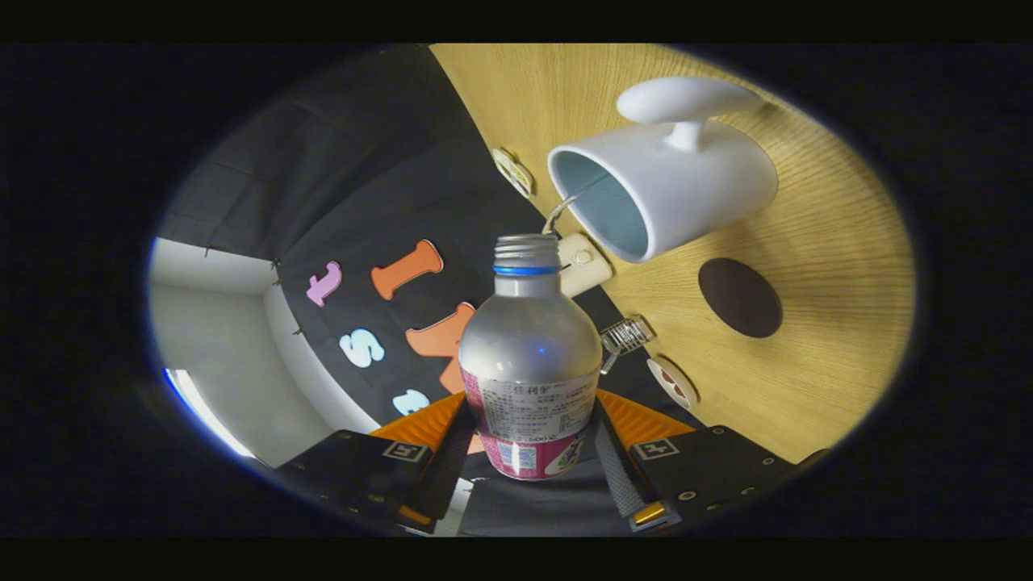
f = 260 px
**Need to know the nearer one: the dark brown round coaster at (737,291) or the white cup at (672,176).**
The white cup.

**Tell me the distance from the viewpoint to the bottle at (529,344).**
About 95 millimetres.

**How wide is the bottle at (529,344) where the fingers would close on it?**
About 60 millimetres.

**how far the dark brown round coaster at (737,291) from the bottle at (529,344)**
About 180 millimetres.

